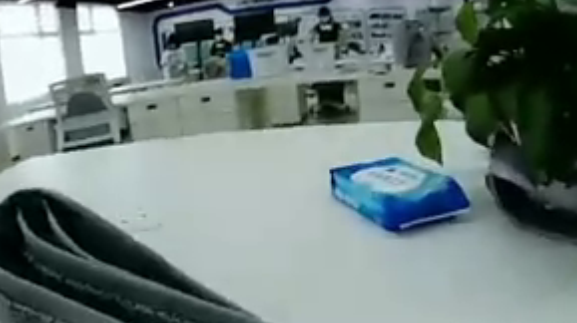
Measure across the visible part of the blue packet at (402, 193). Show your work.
Real span ≈ 14.5 cm
Endpoints: (341, 203), (460, 184)
Span in pixels = √((460 - 341)² + (203 - 184)²) = 121 px
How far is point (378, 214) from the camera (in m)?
0.447
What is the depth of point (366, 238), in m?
0.438
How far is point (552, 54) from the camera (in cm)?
31.2
